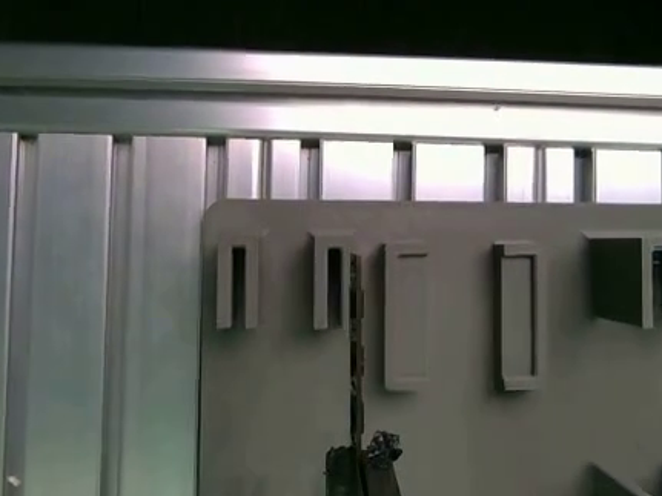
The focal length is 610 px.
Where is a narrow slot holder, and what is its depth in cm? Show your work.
Location: (519, 264)
Edge pixels: (519, 241), (519, 390)
Size in the image = 390 − 241 = 149 px
Real size ≈ 5.9 cm
Depth = focal length × real size ÷ size in the image = 610 × 5.9 ÷ 149 = 24.2 cm
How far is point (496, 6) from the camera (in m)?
1.042
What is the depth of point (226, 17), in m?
1.011
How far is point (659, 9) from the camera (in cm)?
106.1
